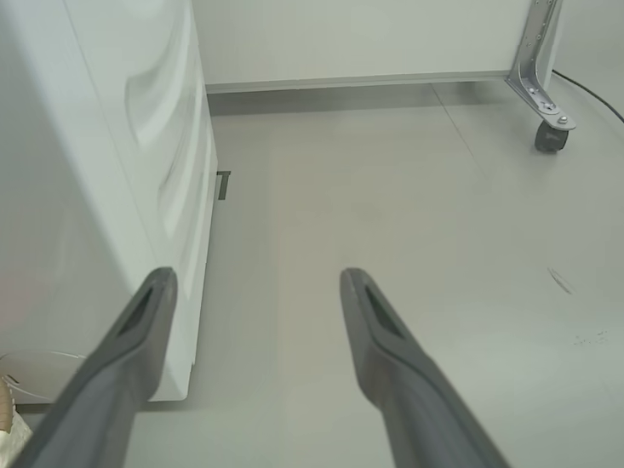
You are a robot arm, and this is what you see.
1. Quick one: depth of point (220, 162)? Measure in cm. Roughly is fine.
Maybe 81 cm.
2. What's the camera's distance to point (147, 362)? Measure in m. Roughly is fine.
I'd estimate 0.08 m.
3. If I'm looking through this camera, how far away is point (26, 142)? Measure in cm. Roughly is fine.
It's roughly 20 cm from the lens.
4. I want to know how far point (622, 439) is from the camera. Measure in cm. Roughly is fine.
Depth: 42 cm.
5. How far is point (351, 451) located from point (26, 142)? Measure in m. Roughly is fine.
0.38 m
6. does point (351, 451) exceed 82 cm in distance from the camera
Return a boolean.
false
